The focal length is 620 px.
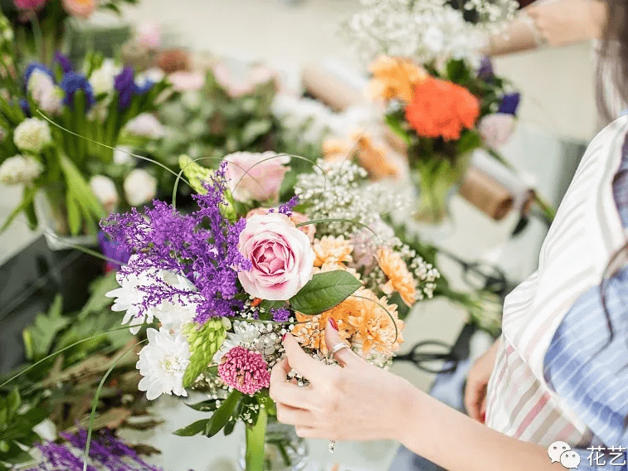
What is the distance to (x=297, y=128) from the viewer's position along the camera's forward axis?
4.86ft

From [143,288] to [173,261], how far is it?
38 mm

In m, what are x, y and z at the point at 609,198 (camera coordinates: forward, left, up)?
(0.57, -0.28, 0.04)

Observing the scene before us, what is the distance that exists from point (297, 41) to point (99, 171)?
2.48 meters

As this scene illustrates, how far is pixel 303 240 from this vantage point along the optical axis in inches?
23.5

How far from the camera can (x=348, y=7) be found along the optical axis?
3.93 meters

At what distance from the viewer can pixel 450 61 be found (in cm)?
121

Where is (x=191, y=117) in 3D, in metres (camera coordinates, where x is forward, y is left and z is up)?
(1.44, 0.28, 0.27)

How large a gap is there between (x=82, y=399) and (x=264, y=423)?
34 centimetres

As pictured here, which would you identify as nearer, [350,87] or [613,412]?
[613,412]

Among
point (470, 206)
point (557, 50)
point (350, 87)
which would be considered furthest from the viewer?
point (557, 50)

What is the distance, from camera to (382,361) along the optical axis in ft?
2.34

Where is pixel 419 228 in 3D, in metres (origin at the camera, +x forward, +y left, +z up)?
(1.34, -0.23, 0.02)

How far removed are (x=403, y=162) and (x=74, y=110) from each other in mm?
722

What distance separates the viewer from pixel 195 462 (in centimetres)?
89

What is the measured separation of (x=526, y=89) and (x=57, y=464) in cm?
295

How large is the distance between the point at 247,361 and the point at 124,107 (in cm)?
77

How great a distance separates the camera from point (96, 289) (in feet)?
3.63

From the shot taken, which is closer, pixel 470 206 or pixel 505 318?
pixel 505 318

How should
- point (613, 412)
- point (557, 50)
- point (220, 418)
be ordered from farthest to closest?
point (557, 50) → point (220, 418) → point (613, 412)

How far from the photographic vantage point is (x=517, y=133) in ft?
5.42

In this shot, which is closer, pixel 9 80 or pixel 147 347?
pixel 147 347

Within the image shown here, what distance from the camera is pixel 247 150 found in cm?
142
